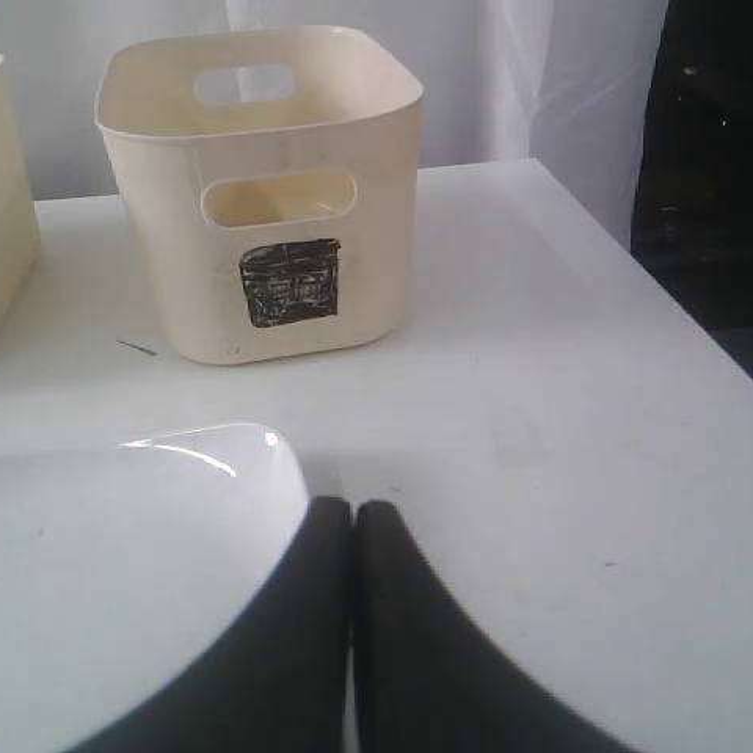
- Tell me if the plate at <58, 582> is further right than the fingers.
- No
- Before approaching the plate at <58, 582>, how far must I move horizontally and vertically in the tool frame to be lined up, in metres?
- You'd move 0.122 metres left and 0.139 metres down.
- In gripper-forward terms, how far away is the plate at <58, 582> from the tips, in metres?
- Roughly 0.174 metres ahead of the tips.
